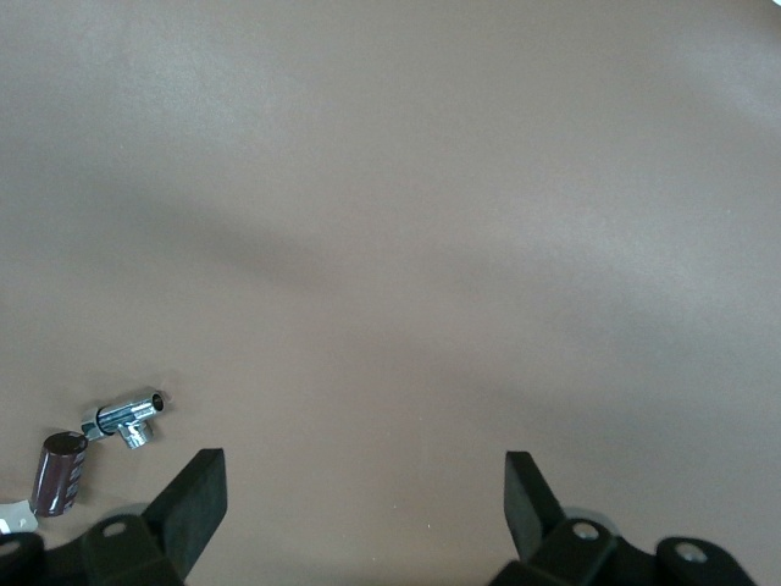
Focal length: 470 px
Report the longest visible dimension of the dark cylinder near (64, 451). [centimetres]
Roughly 6.5cm at its longest.

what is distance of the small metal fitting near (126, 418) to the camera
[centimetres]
Around 36.3cm.

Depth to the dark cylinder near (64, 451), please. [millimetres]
Roughly 367mm.

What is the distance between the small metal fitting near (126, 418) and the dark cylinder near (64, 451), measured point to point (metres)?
They're about 0.058m apart.

